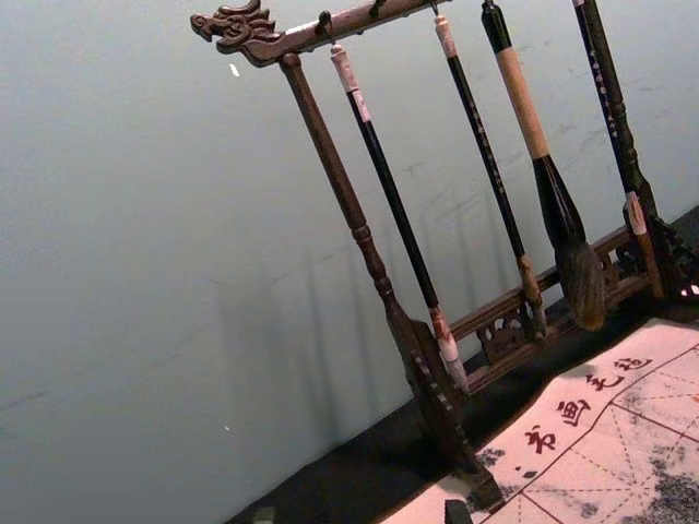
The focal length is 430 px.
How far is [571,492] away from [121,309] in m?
0.330

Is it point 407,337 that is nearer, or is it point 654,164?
point 407,337

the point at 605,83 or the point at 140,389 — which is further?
the point at 140,389

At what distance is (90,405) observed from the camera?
0.349 metres

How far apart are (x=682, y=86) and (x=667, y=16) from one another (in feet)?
0.259

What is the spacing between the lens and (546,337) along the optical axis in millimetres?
268

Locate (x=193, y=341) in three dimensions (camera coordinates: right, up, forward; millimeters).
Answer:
(-135, -73, 367)

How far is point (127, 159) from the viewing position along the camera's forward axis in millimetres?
330

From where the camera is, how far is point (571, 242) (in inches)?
9.71

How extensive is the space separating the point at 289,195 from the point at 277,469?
0.245 meters

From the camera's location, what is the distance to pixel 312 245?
38.9cm

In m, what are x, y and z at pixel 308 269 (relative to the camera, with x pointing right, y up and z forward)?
(-0.039, -0.012, 0.391)

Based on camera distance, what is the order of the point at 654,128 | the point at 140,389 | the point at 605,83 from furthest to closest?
the point at 654,128, the point at 140,389, the point at 605,83

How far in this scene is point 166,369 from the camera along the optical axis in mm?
364

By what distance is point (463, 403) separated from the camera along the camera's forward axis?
0.253 m

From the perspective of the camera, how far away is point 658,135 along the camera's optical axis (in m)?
0.491

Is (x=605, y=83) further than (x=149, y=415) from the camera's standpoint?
No

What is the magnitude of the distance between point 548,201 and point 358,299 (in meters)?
0.202

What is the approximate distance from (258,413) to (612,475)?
281 mm

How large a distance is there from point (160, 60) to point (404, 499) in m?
0.346

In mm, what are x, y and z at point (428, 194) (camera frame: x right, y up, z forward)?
(72, 57, 402)

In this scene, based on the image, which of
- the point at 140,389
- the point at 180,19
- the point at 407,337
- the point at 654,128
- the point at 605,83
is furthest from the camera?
the point at 654,128

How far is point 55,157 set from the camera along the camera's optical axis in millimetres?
315
